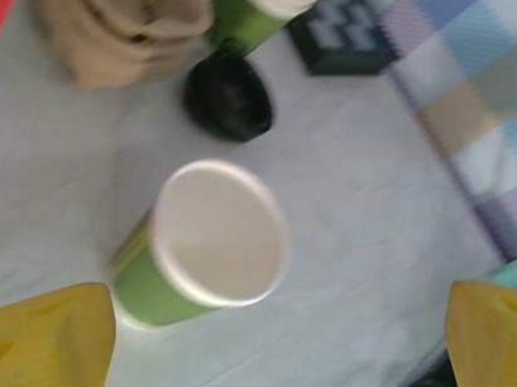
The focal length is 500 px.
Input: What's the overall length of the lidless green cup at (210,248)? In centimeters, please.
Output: 11.2cm
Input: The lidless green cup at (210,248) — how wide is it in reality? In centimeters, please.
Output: 7.9cm
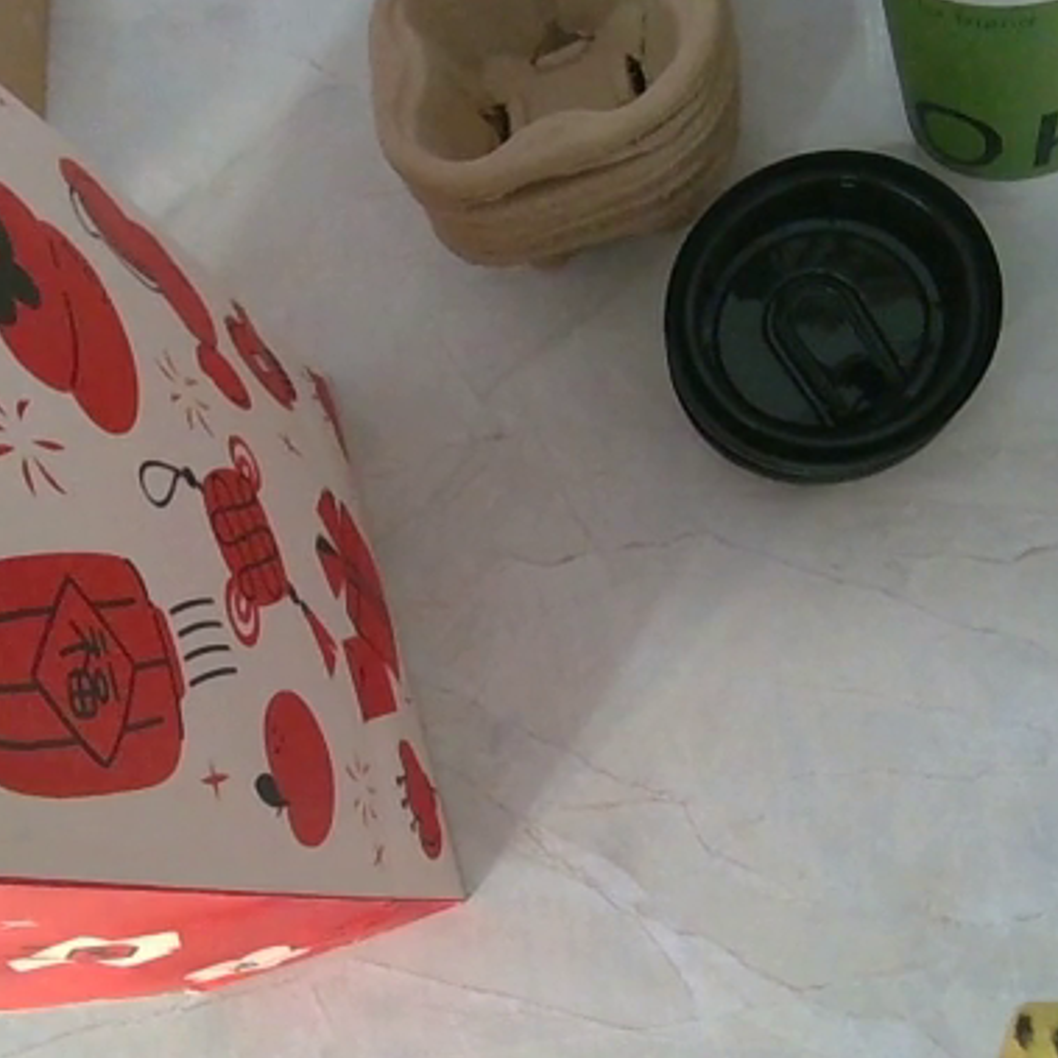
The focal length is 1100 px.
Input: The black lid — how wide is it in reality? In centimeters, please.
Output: 9.1cm
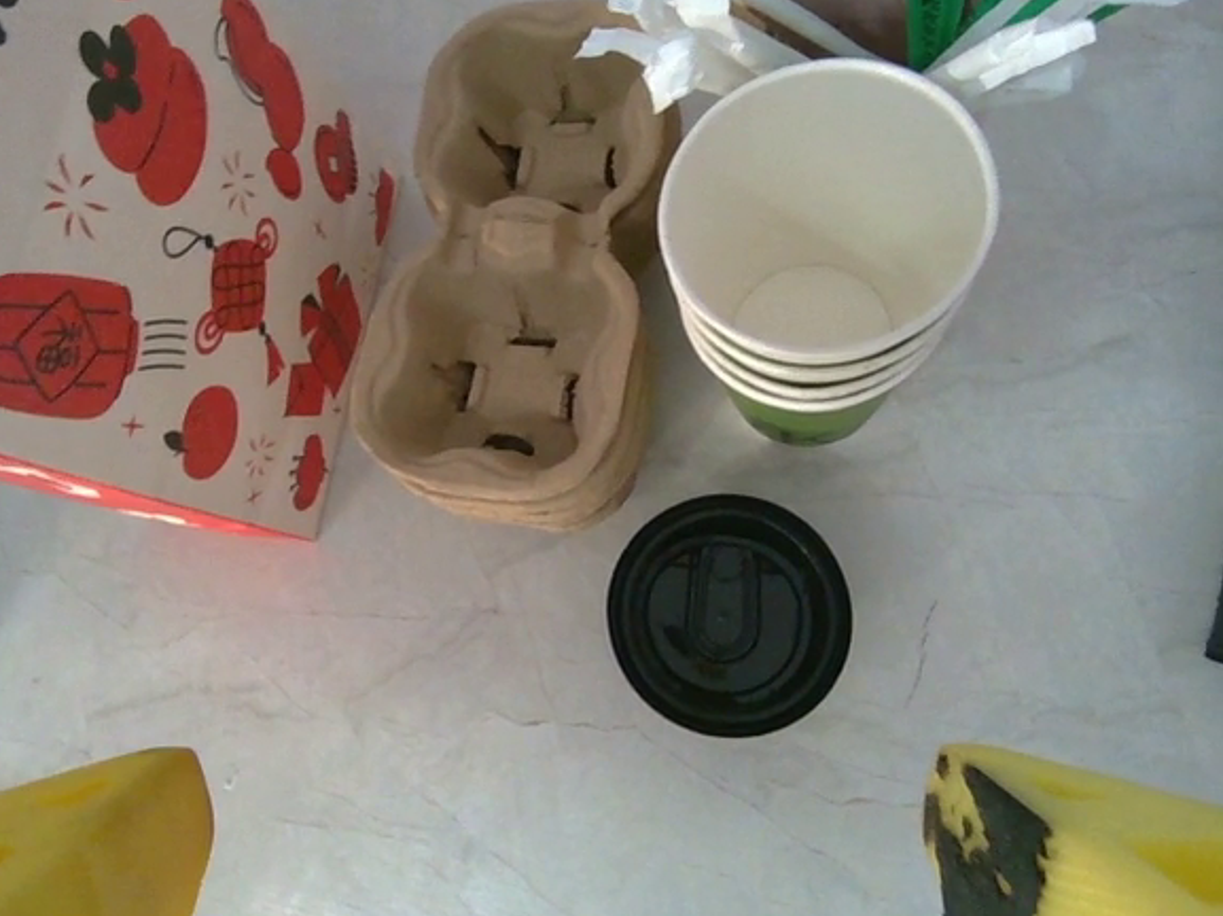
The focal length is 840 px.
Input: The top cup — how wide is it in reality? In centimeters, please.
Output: 8.8cm
